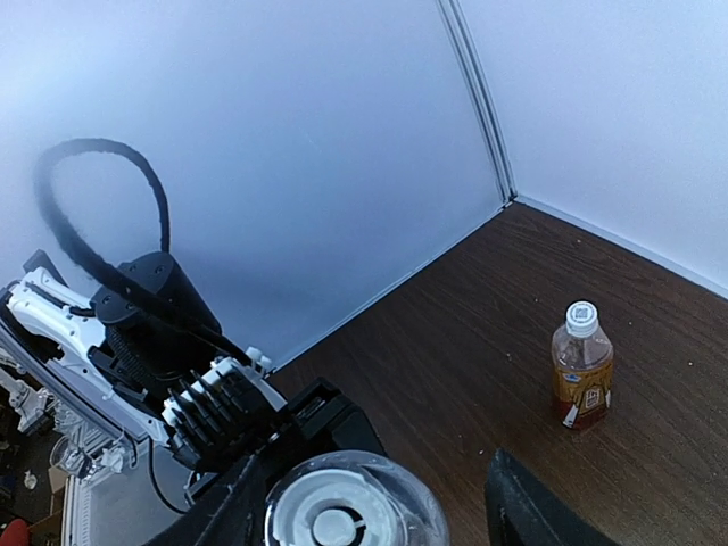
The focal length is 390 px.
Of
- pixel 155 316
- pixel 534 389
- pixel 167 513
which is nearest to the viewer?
pixel 155 316

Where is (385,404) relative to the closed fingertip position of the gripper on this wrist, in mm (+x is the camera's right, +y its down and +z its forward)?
(21, 144, 460)

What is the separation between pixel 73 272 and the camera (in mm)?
502

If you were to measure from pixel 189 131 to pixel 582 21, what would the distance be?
0.605 m

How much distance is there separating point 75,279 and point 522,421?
2.307 ft

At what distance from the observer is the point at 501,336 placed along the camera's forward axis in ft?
1.826

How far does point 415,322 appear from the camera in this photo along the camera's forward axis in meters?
0.654

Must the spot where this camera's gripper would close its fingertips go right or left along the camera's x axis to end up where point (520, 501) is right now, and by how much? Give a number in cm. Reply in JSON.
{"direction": "right", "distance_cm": 3.1}

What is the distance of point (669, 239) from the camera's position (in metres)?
0.489

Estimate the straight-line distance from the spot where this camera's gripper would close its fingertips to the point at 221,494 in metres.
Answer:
0.041

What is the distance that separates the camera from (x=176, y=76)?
47.6cm

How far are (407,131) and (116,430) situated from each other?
84.3 cm

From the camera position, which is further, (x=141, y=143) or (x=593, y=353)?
(x=141, y=143)

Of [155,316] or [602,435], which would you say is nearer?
[155,316]

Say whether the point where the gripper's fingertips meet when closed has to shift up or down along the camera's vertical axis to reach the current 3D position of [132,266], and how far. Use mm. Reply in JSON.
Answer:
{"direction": "up", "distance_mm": 57}

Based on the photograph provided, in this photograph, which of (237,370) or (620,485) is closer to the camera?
(237,370)

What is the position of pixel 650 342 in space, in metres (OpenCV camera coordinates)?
(0.386, 0.099, 0.428)

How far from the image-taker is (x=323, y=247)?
2.287ft

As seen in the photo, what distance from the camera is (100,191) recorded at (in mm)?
485

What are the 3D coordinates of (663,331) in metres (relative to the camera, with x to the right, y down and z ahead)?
(0.412, 0.085, 0.428)

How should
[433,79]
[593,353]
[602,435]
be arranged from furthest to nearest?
[433,79]
[602,435]
[593,353]

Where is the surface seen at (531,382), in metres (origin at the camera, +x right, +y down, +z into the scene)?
(0.219, 0.151, 0.476)

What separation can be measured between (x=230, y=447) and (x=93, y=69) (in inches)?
22.84

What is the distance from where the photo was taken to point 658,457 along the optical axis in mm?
319

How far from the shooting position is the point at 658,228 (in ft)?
1.650

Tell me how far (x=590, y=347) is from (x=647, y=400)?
0.176m

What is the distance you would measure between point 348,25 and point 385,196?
32.0cm
